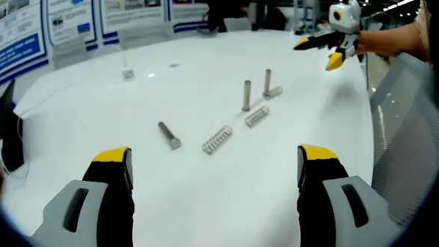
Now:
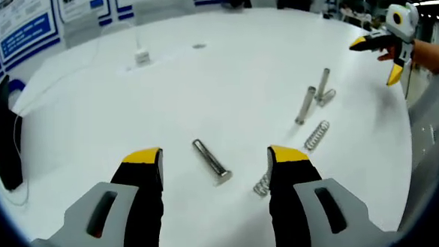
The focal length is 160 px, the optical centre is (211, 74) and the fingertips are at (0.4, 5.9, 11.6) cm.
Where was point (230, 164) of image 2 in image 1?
[183, 137]
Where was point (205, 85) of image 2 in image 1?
[177, 91]
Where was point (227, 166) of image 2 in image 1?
[183, 138]
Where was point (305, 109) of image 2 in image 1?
[246, 98]
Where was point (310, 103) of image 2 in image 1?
[249, 94]
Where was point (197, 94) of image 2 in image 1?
[169, 97]
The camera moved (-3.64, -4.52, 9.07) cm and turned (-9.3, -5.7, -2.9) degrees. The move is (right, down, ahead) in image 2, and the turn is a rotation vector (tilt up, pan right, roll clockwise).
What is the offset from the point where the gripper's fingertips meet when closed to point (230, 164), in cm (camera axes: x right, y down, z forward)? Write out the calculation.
Same point in image 1: (183, 137)
Lens distortion: too large to triangulate
Depth ≈ 15.3 cm
Right of the camera ≈ 2.0 cm
Down from the camera ≈ 9.8 cm
Offset = (right, down, depth) − fingertips = (2.0, 9.8, 15.3) − (0.4, 5.9, 11.6) = (1.6, 3.9, 3.7) cm
Between the fingers? no
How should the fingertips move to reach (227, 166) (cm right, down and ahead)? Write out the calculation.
Same point in image 1: (183, 138)
Lens distortion: too large to triangulate
Depth ≈ 15.1 cm
Right of the camera ≈ 1.7 cm
Down from the camera ≈ 9.9 cm
Offset = (right, down, depth) − fingertips = (1.7, 9.9, 15.1) − (0.4, 5.9, 11.6) = (1.3, 4.0, 3.5) cm
Between the fingers? no
